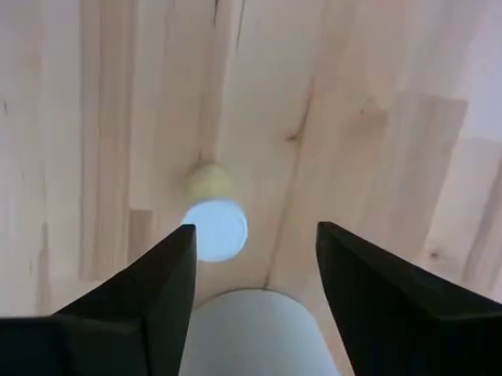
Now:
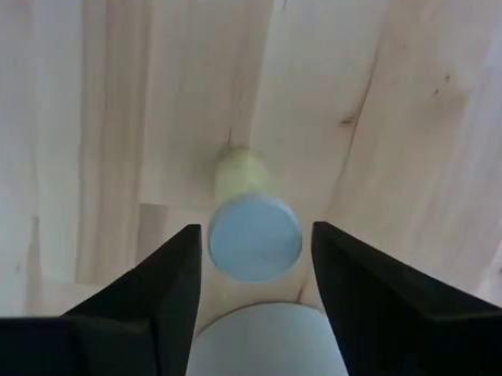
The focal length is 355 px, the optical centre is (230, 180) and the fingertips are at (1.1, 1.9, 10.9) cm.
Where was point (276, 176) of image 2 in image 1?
[239, 184]
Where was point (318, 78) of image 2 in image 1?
[267, 105]
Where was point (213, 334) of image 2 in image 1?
[195, 318]
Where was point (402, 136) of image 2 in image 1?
[338, 148]
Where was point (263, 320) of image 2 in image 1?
[237, 304]
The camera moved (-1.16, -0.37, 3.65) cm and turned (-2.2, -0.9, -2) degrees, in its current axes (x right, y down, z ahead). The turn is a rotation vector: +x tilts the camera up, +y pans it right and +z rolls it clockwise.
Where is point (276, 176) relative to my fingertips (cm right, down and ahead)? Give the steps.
In image 1: (239, 184)
Lens distortion: small
Without the rotation = (239, 184) rotated by (2.2, 0.9, 2) degrees = (245, 171)
Parallax in x = 245 - 276 = -31 px
Pixels from centre = 245 - 230 = 15 px
Depth = (focal length × move right - pixels from centre × move ahead) / parallax = (355 × (-1.16) - 15 × 3.65) / (-31) = (-411.8 - 54.75) / (-31) = -466.55 / (-31) = 15.1 cm
Right of the camera = (x - centre x) × depth / focal length = (276 - 230) × 15.1 / 355 = 2.0 cm
Down from the camera = (y - centre y) × depth / focal length = (176 - 180) × 15.1 / 355 = -0.2 cm
From the fingertips = (right, down, depth) - fingertips = (2.0, -0.2, 15.1) - (1.1, 1.9, 10.9) = (0.9, -2.1, 4.2) cm
If I closed now, would that point be between the fingertips? no
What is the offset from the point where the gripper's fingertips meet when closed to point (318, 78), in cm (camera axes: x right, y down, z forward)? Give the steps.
In image 1: (267, 105)
Lens distortion: small
Without the rotation = (267, 105) rotated by (2.2, 0.9, 2) degrees = (276, 92)
Parallax in x = 276 - 318 = -42 px
Pixels from centre = 276 - 230 = 46 px
Depth = (focal length × move right - pixels from centre × move ahead) / parallax = (355 × (-1.16) - 46 × 3.65) / (-42) = (-411.8 - 167.9) / (-42) = -579.7 / (-42) = 13.8 cm
Right of the camera = (x - centre x) × depth / focal length = (318 - 230) × 13.8 / 355 = 3.4 cm
Down from the camera = (y - centre y) × depth / focal length = (78 - 180) × 13.8 / 355 = -4.0 cm
From the fingertips = (right, down, depth) - fingertips = (3.4, -4.0, 13.8) - (1.1, 1.9, 10.9) = (2.3, -5.9, 2.9) cm
If I closed now, would that point be between the fingertips? no
